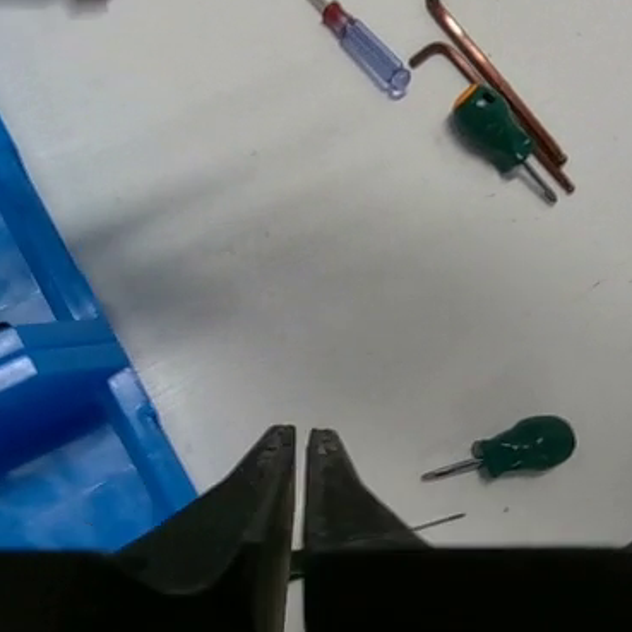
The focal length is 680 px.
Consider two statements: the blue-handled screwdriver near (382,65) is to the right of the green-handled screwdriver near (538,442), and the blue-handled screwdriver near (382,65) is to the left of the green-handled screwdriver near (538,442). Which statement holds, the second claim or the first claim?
the second claim
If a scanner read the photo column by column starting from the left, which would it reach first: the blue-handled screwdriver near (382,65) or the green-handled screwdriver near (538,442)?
the blue-handled screwdriver
